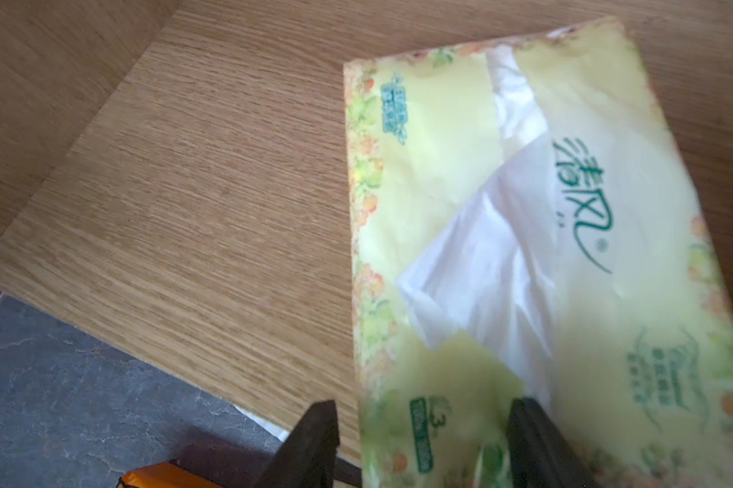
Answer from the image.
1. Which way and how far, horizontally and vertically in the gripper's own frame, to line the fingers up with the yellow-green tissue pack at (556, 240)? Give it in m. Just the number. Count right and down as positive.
[0.04, -0.03]
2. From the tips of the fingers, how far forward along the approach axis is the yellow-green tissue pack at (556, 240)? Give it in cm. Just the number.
3
